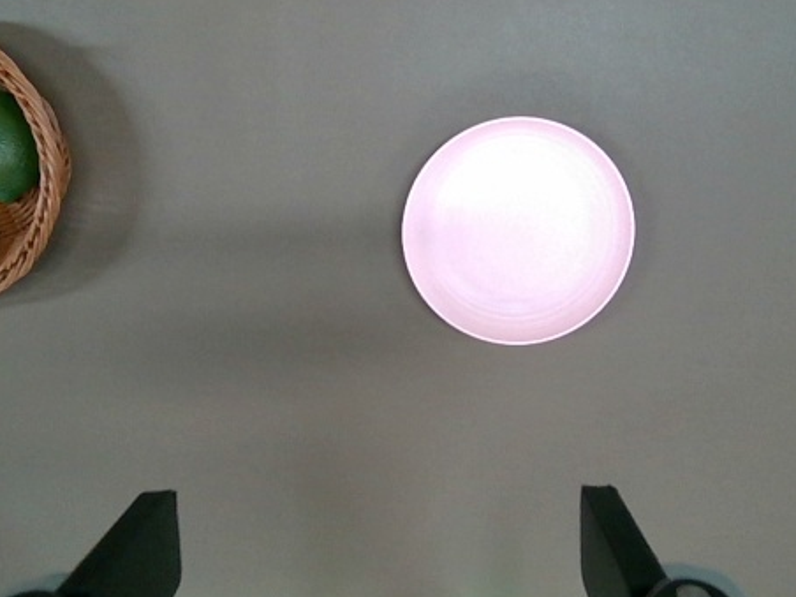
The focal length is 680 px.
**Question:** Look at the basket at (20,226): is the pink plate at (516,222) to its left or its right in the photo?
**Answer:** right

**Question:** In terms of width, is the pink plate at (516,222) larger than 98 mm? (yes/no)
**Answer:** yes

